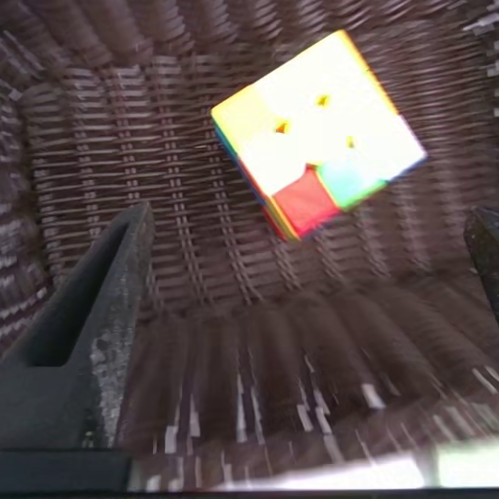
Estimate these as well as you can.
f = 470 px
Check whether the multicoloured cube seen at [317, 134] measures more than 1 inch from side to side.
Yep
